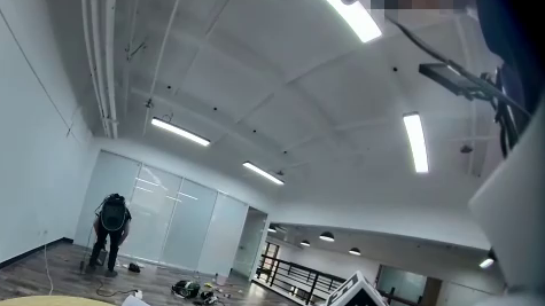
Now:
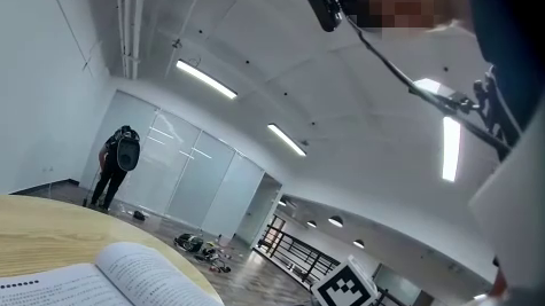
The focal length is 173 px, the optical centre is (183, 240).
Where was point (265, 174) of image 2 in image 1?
[250, 208]
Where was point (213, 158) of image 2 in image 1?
[198, 202]
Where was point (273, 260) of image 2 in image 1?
[274, 289]
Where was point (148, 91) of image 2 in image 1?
[129, 147]
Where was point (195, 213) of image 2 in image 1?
[189, 256]
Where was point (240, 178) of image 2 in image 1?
[227, 215]
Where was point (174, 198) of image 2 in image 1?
[167, 244]
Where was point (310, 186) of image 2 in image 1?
[294, 210]
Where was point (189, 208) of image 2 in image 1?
[183, 252]
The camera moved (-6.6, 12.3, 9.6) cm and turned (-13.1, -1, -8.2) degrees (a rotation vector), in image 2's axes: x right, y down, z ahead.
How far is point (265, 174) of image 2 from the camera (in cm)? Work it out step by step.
Match in image 1: (250, 208)
Lens distortion: too large to triangulate
Depth by eye ≈ 482.6 cm
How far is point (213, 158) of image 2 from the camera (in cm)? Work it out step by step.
Match in image 1: (198, 202)
Lens distortion: small
With the camera's turn undone = (198, 202) rotated by (13.1, 1, 8.2) degrees = (211, 161)
Disparity in y = 161 - 158 = 3 px, too small to triangulate
Depth by eye ≈ 418.1 cm
